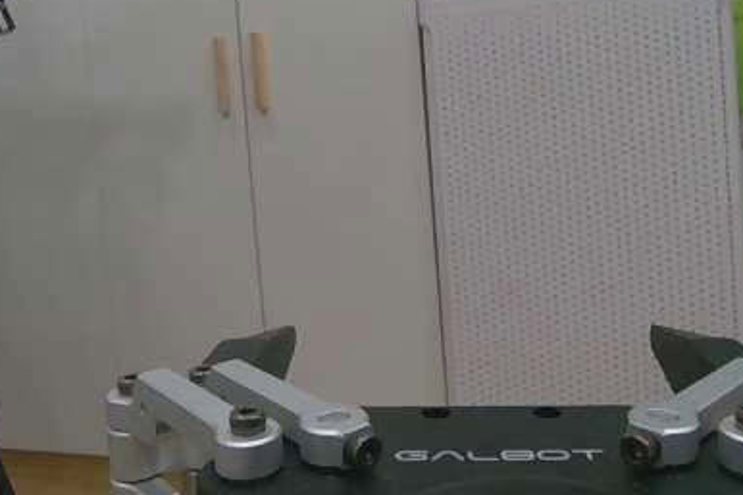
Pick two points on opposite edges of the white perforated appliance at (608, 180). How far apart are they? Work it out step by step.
True size ≈ 53.9 cm
Edges: (433, 193), (741, 171)
Size in the image = √((741 - 433)² + (193 - 171)²) = 309 px
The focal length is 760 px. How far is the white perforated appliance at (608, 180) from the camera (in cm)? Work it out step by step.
Distance from the camera = focal length · true size / size in the image = 760 · 53.9 / 309 = 132.6 cm
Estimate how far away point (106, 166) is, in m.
1.678
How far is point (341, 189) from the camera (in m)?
1.519
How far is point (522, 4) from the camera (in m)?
1.347
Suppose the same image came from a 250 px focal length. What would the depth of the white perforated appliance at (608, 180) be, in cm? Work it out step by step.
Distance from the camera = focal length · true size / size in the image = 250 · 53.9 / 309 = 43.6 cm
